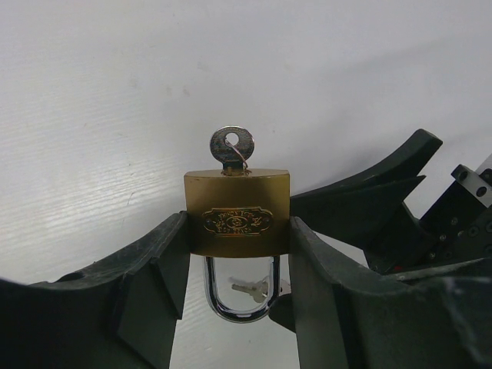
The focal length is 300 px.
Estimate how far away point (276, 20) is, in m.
0.315
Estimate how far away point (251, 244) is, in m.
0.137
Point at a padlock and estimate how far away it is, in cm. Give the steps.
Pixel: (238, 204)
Edge pixels: (237, 127), (237, 257)
Size in pixels = 257 - 127 = 130 px
Real size ≈ 5.9 cm
Depth = focal length * real size / size in pixels = 300 * 5.9 / 130 = 13.6 cm
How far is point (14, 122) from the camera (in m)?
0.242
